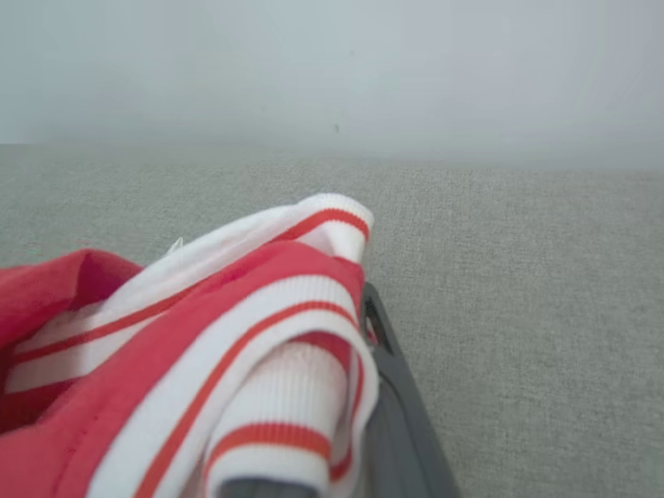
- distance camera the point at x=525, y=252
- 212 millimetres.
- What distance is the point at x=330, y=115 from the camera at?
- 483 millimetres.
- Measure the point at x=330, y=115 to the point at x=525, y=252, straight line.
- 335 millimetres.
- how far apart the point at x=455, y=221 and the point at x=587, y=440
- 133 millimetres.
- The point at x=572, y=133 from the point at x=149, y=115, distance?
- 541 millimetres.
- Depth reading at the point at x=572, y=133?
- 413 millimetres.
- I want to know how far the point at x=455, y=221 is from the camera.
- 236 millimetres.
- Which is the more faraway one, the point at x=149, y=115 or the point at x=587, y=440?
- The point at x=149, y=115.
